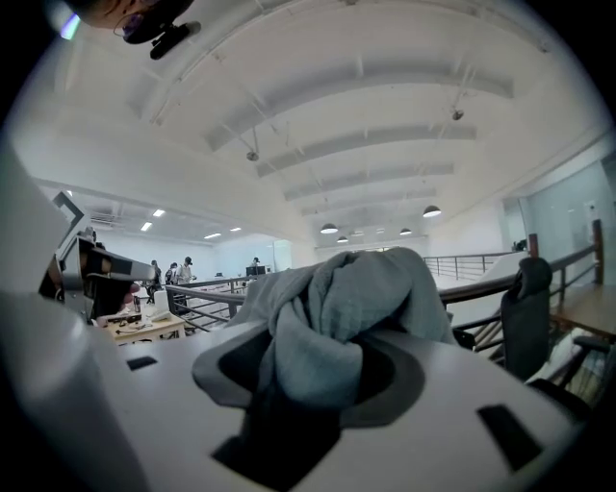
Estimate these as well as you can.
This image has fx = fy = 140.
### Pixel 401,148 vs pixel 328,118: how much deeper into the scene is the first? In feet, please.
Approximately 2.1 ft

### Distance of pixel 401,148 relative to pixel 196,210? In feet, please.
Approximately 14.9 ft

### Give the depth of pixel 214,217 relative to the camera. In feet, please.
Approximately 7.7 ft

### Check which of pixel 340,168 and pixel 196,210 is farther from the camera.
Pixel 340,168

